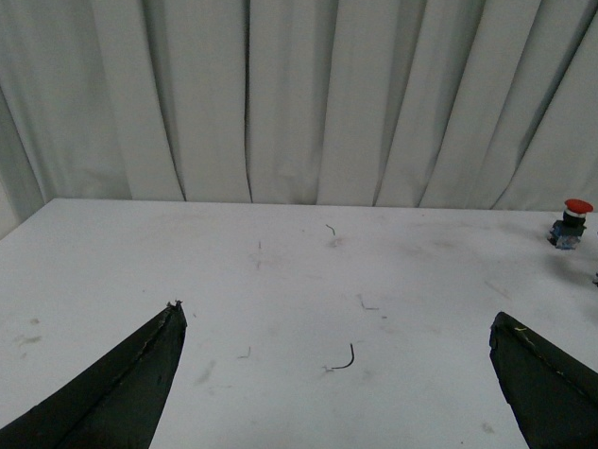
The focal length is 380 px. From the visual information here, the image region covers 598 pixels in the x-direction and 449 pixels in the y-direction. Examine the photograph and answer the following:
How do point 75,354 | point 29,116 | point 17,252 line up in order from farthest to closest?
point 29,116 > point 17,252 > point 75,354

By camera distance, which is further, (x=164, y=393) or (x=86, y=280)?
(x=86, y=280)

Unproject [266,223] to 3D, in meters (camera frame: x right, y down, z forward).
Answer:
(-0.054, -0.001, 0.638)

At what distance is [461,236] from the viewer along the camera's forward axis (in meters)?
0.620

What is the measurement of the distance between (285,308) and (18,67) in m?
0.526

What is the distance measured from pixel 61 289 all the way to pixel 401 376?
1.401ft

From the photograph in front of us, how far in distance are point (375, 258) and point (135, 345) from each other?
506mm

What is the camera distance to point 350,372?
1.261ft

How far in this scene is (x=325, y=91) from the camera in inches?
22.44

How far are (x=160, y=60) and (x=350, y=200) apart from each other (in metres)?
0.380

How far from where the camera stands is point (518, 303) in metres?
0.485

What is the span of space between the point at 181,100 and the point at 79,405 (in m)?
0.573

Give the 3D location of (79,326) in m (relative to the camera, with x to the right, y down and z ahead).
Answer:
(-0.251, 0.117, 0.426)

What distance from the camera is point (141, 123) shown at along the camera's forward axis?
0.591 m

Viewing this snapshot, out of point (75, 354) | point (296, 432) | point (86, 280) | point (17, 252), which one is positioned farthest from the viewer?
point (17, 252)

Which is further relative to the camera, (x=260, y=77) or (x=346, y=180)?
(x=346, y=180)

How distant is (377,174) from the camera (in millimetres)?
648

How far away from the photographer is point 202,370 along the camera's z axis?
381 mm

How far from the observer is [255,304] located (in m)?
0.467

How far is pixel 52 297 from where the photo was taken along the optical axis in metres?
0.467

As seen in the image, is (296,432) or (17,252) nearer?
(296,432)

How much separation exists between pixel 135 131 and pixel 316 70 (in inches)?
11.79

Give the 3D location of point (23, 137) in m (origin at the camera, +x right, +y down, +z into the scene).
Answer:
(-0.453, -0.143, 0.614)
